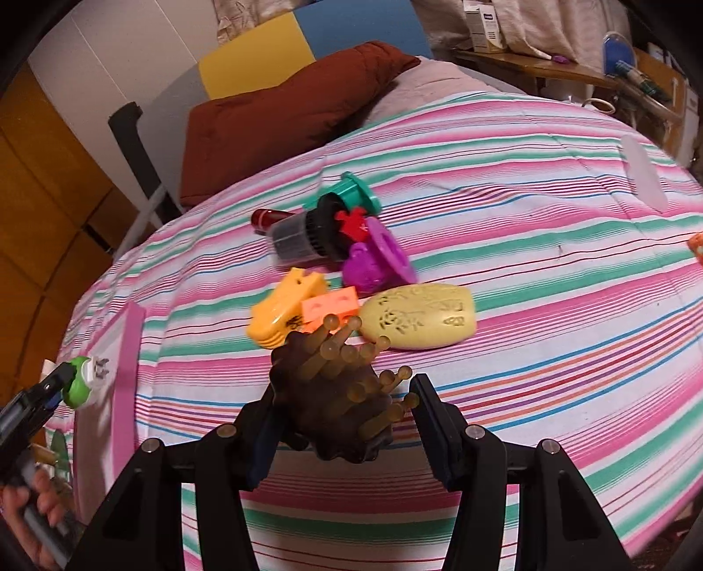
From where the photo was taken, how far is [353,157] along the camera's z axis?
0.314 m

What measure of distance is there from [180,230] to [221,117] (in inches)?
10.44

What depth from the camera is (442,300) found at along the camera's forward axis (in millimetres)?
152

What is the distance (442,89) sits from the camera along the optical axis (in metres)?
0.363

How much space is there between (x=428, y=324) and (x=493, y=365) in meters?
0.049

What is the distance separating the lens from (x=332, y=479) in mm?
136

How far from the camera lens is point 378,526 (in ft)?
0.369

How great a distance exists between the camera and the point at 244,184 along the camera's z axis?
390 millimetres

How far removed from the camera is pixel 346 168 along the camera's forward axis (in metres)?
0.302

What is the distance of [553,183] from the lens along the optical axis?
0.198 m

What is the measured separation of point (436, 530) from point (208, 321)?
25.4 centimetres

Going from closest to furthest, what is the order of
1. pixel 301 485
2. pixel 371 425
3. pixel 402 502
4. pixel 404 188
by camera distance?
pixel 371 425, pixel 402 502, pixel 301 485, pixel 404 188

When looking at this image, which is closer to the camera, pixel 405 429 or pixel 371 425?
pixel 371 425

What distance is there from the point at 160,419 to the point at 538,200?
0.413m

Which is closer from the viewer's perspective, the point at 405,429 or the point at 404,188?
the point at 405,429

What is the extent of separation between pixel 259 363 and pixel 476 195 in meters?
0.242

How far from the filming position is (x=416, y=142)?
0.968ft

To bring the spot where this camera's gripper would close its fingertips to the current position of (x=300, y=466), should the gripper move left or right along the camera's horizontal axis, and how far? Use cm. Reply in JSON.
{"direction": "left", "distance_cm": 3.2}

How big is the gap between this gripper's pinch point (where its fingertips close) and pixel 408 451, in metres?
0.055

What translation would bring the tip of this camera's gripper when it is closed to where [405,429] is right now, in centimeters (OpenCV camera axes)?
(3.1, 3.3, 1.2)

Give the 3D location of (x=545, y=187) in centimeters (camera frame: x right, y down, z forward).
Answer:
(19.6, -12.0, 19.9)

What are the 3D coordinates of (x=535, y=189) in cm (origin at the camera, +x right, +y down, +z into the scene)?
(18.3, -11.6, 20.1)

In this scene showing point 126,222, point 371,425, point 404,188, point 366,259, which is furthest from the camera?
point 126,222

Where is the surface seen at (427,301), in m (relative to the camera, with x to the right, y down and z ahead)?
(0.045, -0.003, 0.153)

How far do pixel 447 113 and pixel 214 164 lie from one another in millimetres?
450

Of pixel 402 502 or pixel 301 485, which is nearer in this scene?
pixel 402 502

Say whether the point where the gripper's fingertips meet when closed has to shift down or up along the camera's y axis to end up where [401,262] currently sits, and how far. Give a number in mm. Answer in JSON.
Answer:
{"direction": "up", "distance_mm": 66}
